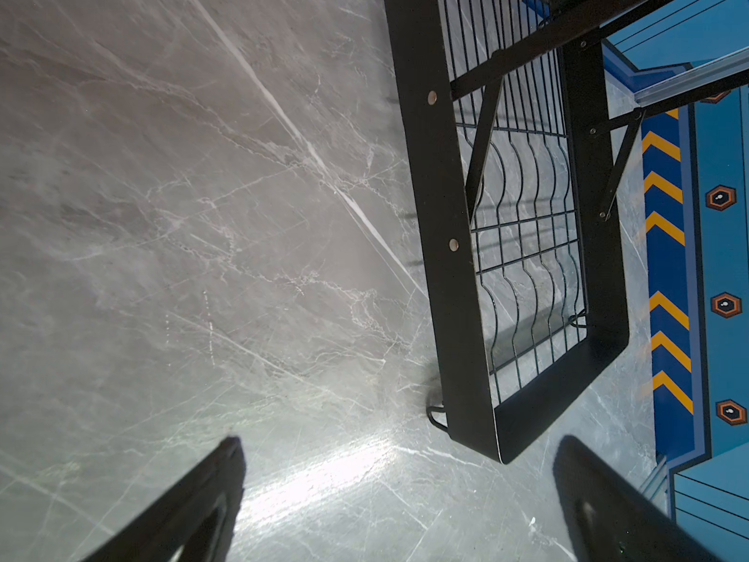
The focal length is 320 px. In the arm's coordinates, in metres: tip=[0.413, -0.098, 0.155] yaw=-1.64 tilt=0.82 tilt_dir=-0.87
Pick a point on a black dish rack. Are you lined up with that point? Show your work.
Black dish rack: at (443, 215)
Going straight down, the gripper lands at: (271, 369)
Gap right in the picture ≈ 0.098 m
Gap up in the picture ≈ 0.098 m
Picture right, in the arm's axes = (cos(yaw), sin(yaw)) = (cos(-1.64), sin(-1.64)) = (-0.069, -0.998)
Picture up, in the arm's axes = (-sin(yaw), cos(yaw)) = (0.998, -0.069)
Move = gap right × picture right + gap up × picture up = 0.098 × (-0.069, -0.998) + 0.098 × (0.998, -0.069) = (0.091, -0.105) m
Goal = tip + move = (0.413, -0.098) + (0.091, -0.105) = (0.504, -0.203) m
Length of the move = √(0.091² + (-0.105)²) = 0.139 m
Lined up (within 0.02 m)? 0.139 ≥ 0.02, so no
